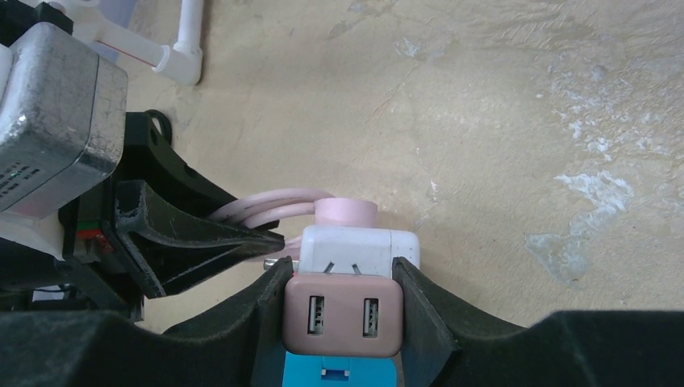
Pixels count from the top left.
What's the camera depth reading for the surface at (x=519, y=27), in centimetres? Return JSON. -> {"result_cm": 21.1}
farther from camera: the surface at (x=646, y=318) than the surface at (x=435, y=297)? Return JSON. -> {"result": false}
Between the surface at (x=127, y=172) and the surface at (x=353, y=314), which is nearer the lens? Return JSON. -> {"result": "surface at (x=353, y=314)"}
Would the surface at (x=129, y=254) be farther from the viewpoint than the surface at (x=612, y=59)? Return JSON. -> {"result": false}
